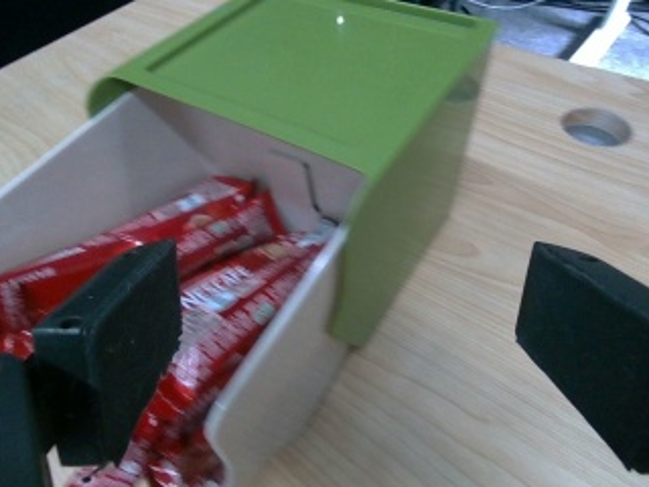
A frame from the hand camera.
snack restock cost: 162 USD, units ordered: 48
1. The green box @ (333, 70) to the drawer wall @ (270, 374), how far? Reply in plain English.
Straight-line distance, the green box @ (333, 70) to the drawer wall @ (270, 374): 5.1 inches.
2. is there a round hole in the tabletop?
Yes, there is
3. From the camera's point of view, is the drawer wall @ (270, 374) more than 2.6 inches away?
Yes
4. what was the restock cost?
162 USD
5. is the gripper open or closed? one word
Open
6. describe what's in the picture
A green and white bin holding red-wrapped packets sits on a light wood table, with dark gripper fingers on either side of the view.
7. How far away does the point at (433, 388) sit from the point where this was shot? Use a full sentence.
The distance between the lens and the point at (433, 388) is 9.0 inches.
